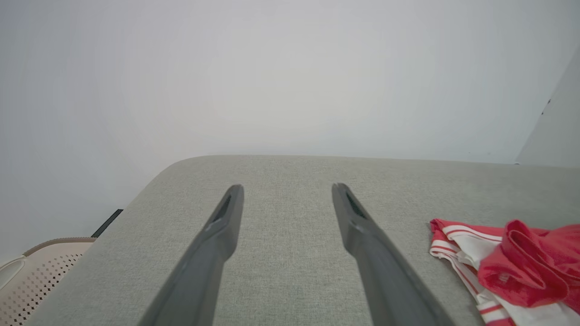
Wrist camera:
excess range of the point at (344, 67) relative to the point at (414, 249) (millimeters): 239
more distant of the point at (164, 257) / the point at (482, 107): point at (482, 107)
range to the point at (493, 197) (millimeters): 319
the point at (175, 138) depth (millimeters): 571
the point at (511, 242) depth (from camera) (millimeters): 195
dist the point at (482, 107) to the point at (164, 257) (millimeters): 743
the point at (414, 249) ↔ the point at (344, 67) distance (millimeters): 390
